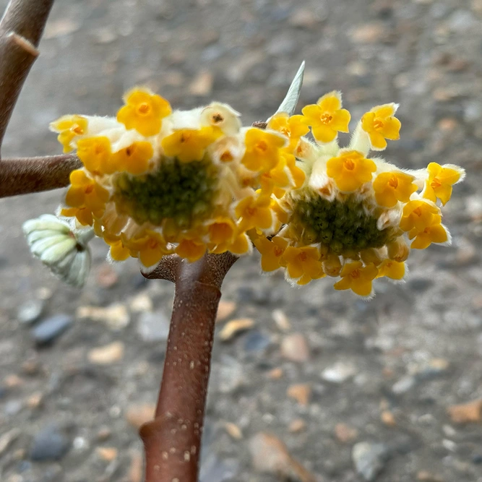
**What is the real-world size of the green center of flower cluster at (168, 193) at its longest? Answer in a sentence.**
It's 2.5 centimeters long.

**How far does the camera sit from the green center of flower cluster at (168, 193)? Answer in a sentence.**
That's 21.0 centimeters.

